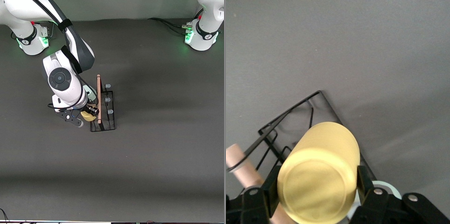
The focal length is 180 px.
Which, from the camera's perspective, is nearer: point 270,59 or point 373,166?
point 270,59

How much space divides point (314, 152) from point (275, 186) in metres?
0.042

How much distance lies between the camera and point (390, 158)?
0.331m

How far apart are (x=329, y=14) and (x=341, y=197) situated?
25.6 centimetres

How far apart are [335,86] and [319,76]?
0.031 meters

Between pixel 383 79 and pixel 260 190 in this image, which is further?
pixel 383 79

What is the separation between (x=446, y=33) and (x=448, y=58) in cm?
3.8

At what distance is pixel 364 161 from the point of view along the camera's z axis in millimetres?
329

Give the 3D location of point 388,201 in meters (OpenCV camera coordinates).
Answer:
(0.029, 0.053, 0.107)

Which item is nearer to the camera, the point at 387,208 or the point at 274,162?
the point at 387,208

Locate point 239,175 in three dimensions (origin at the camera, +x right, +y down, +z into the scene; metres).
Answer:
(-0.091, 0.059, 0.162)

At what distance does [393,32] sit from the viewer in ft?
0.925

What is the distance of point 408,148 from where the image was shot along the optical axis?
0.327m

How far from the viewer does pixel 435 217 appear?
92 millimetres

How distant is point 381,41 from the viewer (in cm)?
28.5

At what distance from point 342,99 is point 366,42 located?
3.82 inches

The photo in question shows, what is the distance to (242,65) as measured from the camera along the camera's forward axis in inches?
11.25

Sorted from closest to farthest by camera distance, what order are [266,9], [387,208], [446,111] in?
[387,208] < [266,9] < [446,111]

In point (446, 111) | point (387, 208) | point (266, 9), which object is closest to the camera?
point (387, 208)

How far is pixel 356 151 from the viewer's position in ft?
0.550

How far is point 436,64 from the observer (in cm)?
29.5

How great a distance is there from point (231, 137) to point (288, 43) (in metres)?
0.195

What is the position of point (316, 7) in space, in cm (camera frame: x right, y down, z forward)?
(-3.2, -15.8, 27.0)
